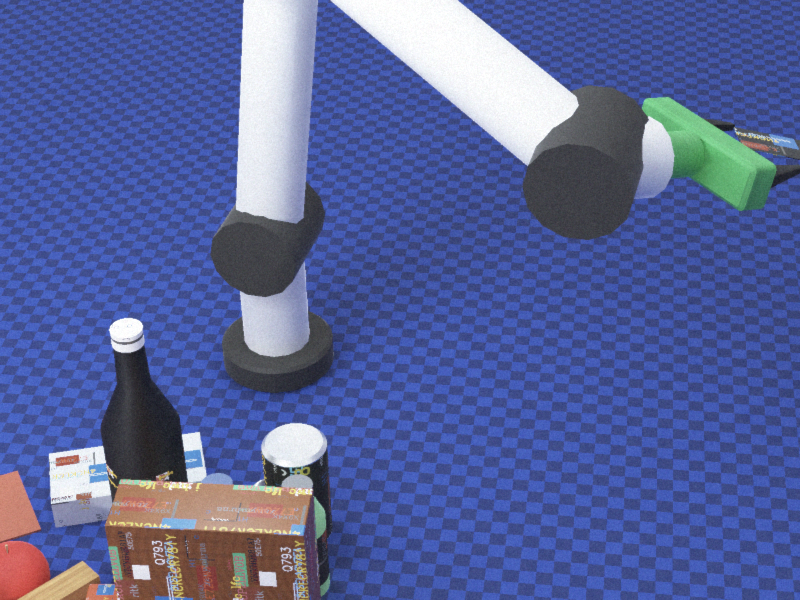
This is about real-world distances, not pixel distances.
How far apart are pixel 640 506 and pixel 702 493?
0.070 meters

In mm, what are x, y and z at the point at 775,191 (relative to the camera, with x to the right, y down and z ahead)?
(505, -146, 2270)

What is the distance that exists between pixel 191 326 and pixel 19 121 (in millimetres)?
592

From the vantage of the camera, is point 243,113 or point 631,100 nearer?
point 631,100

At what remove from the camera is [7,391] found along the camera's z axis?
1959mm

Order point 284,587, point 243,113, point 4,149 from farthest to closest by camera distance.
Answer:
point 4,149 → point 243,113 → point 284,587

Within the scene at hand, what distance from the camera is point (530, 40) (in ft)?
8.660

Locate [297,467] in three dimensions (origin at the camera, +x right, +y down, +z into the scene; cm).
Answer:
(-10.1, 16.5, 166.5)

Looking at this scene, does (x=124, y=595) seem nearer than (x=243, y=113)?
Yes

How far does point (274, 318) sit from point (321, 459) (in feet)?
0.915

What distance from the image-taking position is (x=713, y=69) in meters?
2.550

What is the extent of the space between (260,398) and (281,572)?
50.5 centimetres

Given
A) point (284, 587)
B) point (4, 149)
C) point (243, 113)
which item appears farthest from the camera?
point (4, 149)

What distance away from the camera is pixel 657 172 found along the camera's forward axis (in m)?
1.527

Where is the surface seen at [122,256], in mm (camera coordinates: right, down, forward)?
(-358, -56, 2179)

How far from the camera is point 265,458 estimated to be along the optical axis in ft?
5.505

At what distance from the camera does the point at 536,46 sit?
2.623 m

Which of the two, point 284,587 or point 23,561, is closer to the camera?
point 284,587

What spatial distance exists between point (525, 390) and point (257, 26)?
0.534 m

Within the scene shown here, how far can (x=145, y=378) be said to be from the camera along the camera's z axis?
157.3cm

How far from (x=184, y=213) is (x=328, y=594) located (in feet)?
2.419

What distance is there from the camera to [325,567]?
1.670m

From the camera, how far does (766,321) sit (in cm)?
203.5
